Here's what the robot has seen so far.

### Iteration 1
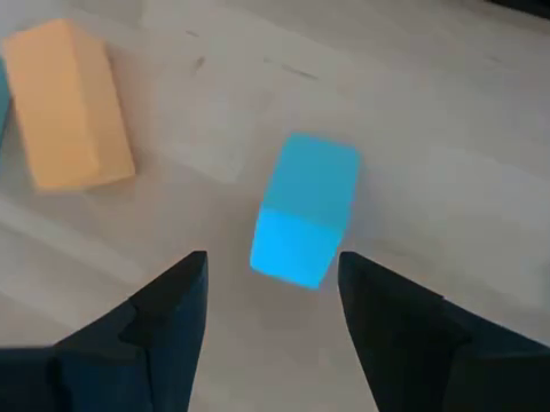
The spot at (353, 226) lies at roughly fifteen centimetres from the camera.

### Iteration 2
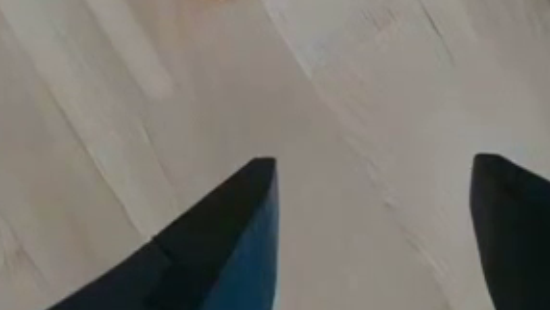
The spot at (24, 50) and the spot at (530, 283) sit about twenty-three centimetres from each other.
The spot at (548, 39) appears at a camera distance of twenty-three centimetres.
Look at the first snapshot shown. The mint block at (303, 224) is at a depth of twelve centimetres.
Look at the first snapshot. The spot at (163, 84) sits sixteen centimetres from the camera.

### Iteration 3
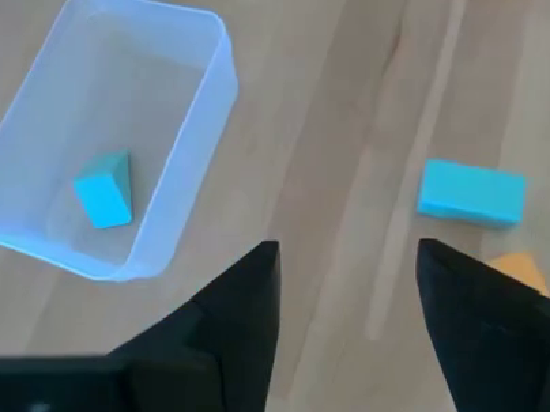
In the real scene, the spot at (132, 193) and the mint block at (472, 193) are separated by twenty-five centimetres, point to point.
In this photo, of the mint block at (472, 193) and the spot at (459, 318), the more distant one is the mint block at (472, 193).
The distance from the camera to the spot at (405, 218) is thirty centimetres.
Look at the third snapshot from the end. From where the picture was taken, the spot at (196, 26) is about fifteen centimetres away.
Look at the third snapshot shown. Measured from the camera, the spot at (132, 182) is thirty-five centimetres away.
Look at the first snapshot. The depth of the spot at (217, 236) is sixteen centimetres.
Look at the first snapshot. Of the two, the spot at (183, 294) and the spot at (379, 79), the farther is the spot at (379, 79).
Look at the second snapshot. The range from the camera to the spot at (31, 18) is twenty-six centimetres.
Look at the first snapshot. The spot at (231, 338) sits sixteen centimetres from the camera.
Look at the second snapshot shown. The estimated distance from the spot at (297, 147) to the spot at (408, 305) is eight centimetres.
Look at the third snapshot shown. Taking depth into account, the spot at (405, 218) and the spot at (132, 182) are twenty-one centimetres apart.
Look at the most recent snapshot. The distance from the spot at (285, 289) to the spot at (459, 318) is twenty-three centimetres.
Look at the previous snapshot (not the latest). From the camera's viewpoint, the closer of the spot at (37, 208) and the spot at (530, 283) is the spot at (530, 283).
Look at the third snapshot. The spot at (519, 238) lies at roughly twenty-eight centimetres from the camera.
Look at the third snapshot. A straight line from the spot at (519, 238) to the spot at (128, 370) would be thirty centimetres long.
